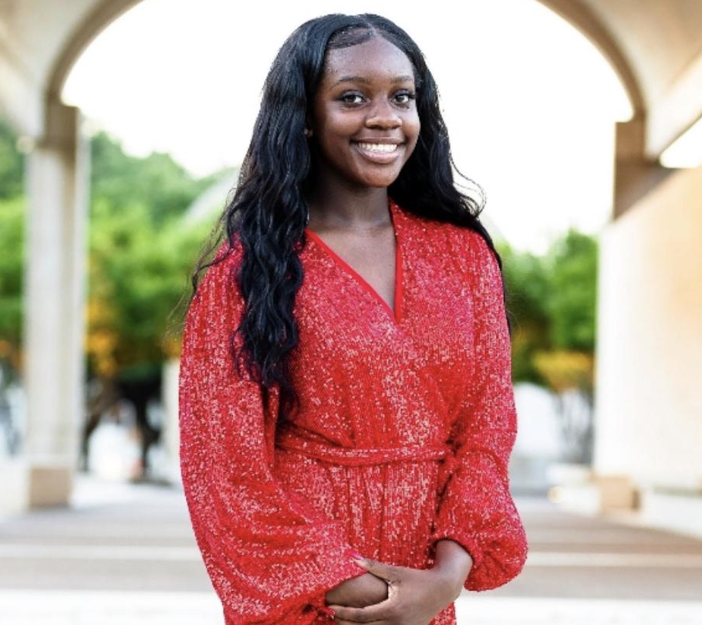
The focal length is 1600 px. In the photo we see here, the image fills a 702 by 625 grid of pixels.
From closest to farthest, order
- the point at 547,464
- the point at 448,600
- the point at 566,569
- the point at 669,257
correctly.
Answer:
the point at 448,600
the point at 566,569
the point at 669,257
the point at 547,464

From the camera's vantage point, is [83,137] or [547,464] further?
[547,464]

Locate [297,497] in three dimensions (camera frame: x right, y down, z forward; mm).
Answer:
(-82, 282, 2449)

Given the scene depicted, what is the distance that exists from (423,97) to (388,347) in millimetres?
482

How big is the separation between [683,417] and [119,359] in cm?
2409

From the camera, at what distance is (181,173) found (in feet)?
184

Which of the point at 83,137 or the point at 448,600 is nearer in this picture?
the point at 448,600

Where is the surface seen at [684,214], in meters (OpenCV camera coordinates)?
(4.30, -1.27, 20.56)

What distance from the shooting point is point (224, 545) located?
242 centimetres

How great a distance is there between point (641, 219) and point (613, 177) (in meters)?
0.94

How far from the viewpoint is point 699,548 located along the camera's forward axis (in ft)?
45.6

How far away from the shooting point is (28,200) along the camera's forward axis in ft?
80.6

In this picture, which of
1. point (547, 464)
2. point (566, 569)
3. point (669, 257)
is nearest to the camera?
point (566, 569)

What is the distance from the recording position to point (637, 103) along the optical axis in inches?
917

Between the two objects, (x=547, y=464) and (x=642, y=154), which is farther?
(x=547, y=464)

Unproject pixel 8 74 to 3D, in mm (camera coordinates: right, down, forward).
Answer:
(-4458, -3102, 20902)

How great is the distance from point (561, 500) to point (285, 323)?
2490 cm

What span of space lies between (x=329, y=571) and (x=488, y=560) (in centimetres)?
29

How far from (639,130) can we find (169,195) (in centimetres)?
3333

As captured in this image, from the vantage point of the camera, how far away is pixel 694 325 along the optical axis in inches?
784

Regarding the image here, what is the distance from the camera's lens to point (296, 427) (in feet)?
8.20

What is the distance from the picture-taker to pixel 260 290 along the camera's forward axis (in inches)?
96.9

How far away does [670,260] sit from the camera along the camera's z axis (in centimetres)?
2149
